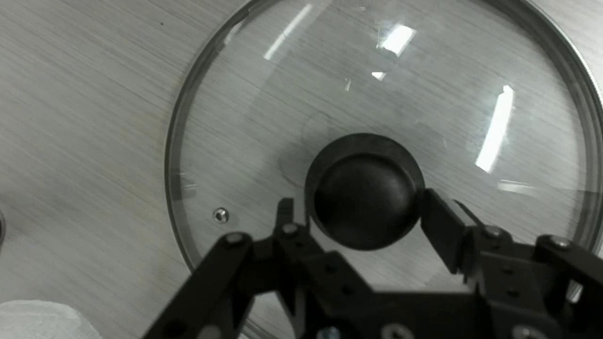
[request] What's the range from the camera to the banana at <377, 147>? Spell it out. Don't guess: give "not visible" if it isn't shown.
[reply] not visible
[request] dist the lid at <264, 141> to the spot at pixel <572, 322>? Spell it out. Don't guess: give "not visible" if it isn't shown.
[reply] seven inches
[request] For the spot at pixel <303, 254> and the spot at pixel <192, 30>, whose distance to the camera is larger?
[reply] the spot at pixel <192, 30>
[request] What's the camera depth reading for the spot at pixel <449, 111>? Spell it out.
[reply] eight inches
